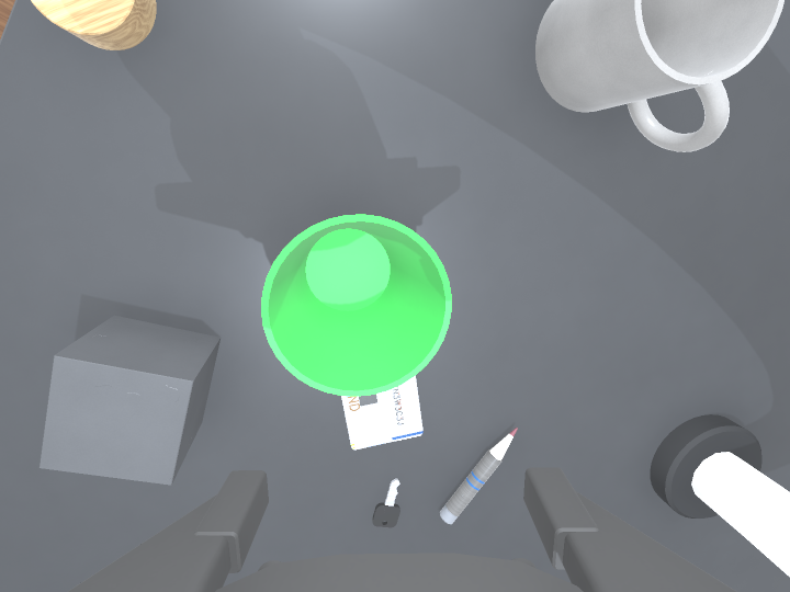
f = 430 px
[request] left or right for the marker @ (475, 480)
Reply in plain English.
[reply] Right, that's it.
[request] What's the left/right, up/down, in/out move that gets the jaws onto the cup @ (356, 305)? Reply in plain English.
[reply] Move 0.025 m to the left, 0.005 m up and 0.174 m forward.
[request] how far forward must the claw go to be level with the marker @ (475, 480)
Reply in plain English.
[reply] Around 0.188 m to go.
